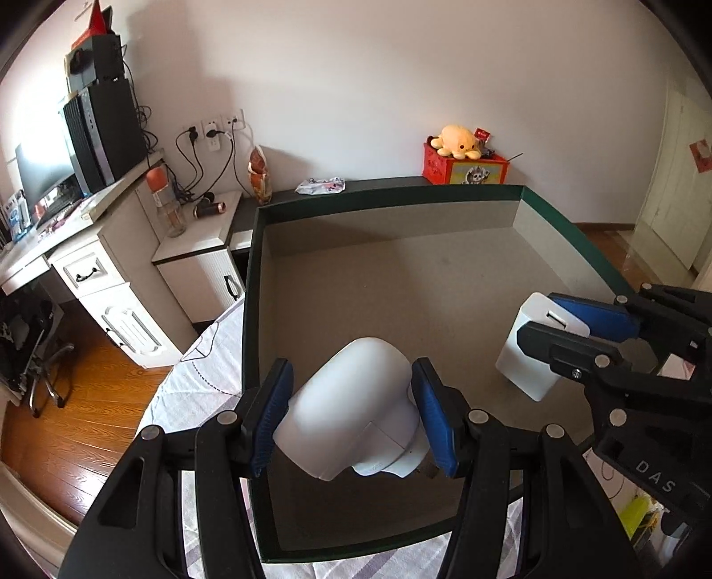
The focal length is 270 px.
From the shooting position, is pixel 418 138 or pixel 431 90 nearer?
pixel 431 90

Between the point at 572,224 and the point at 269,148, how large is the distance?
1042 millimetres

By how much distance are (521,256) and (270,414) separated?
26.6 centimetres

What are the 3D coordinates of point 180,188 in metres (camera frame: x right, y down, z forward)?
(-0.708, -0.440, 0.929)

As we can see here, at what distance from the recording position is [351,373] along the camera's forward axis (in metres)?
0.09

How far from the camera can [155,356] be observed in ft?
2.87

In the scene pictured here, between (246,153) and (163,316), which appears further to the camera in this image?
(246,153)

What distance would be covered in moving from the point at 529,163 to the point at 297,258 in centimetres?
151.7

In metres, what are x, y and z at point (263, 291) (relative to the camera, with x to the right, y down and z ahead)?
(-0.056, -0.001, 0.175)

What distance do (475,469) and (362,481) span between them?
0.09 metres

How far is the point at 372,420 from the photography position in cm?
8.4

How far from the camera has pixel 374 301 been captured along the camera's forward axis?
0.20 m

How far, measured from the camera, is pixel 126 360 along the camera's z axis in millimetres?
947

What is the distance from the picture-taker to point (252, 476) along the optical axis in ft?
0.20

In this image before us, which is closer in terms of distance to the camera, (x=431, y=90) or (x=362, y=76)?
(x=362, y=76)

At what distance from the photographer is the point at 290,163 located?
39.33 inches

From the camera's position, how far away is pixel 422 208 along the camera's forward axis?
0.24 m

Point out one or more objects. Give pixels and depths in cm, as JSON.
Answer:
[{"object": "big dark-green box", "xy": [387, 203], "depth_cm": 23.0}, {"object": "striped sheet", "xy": [200, 370], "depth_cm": 17.0}, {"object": "red tin", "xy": [467, 167], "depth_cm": 90.9}, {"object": "charger", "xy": [536, 378], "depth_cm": 11.8}]
